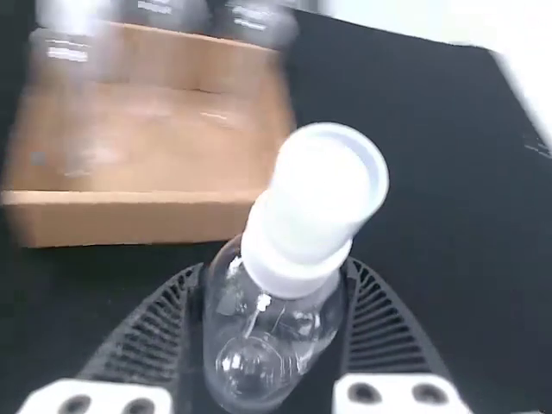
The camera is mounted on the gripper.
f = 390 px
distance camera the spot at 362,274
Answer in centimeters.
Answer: Roughly 11.8cm from the viewpoint.
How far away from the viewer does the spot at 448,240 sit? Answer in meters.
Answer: 0.311m from the camera.
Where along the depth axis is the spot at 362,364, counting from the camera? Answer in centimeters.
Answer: Close to 8.7cm.
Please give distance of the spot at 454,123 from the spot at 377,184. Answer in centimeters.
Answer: Roughly 35.7cm.
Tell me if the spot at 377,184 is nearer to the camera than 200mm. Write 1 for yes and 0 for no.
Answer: 1
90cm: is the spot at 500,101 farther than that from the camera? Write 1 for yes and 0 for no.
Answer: 0
